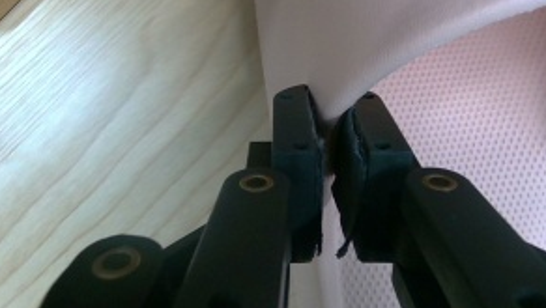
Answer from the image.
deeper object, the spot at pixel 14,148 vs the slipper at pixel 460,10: the spot at pixel 14,148
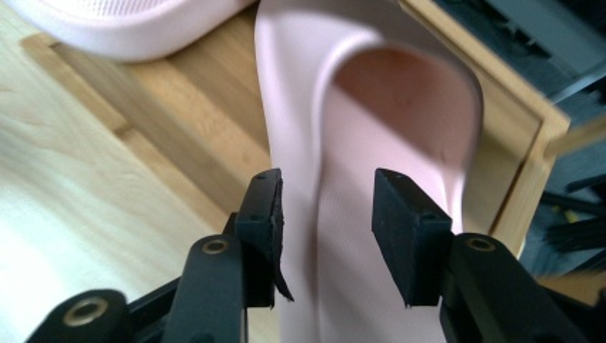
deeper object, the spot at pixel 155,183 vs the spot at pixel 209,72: the spot at pixel 155,183
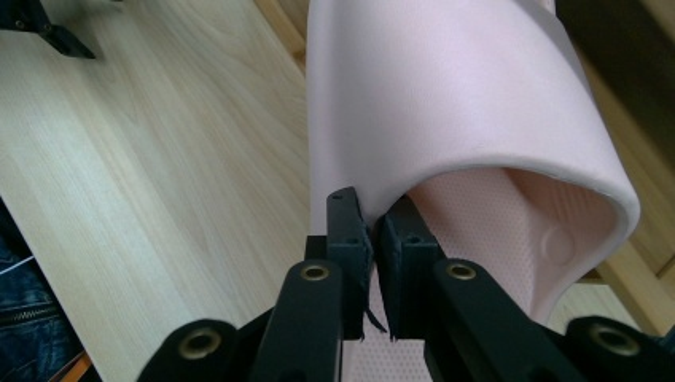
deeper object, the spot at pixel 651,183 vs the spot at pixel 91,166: the spot at pixel 91,166
